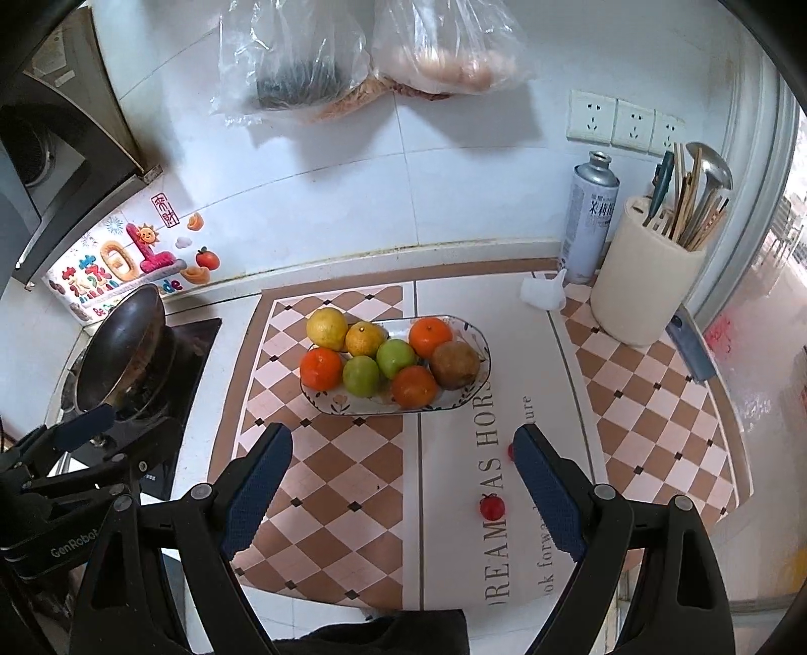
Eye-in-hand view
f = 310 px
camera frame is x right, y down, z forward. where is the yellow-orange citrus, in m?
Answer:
(-0.050, -0.004, 0.426)
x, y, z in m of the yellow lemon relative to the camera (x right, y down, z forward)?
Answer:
(-0.105, -0.018, 0.430)
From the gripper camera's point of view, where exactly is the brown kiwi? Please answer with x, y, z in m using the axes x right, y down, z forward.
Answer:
(0.064, 0.027, 0.374)
